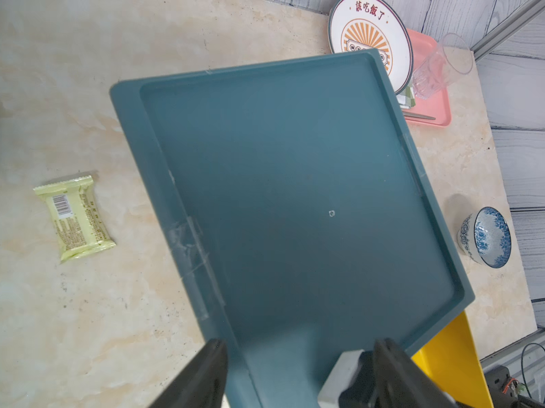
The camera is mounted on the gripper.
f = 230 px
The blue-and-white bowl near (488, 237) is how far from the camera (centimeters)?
45.4 centimeters
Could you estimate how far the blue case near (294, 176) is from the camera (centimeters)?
14.2 centimeters
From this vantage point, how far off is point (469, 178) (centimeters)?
50.7 centimeters
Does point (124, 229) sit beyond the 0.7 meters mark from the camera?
no
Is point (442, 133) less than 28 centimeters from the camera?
no
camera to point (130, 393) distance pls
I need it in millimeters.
278 millimeters
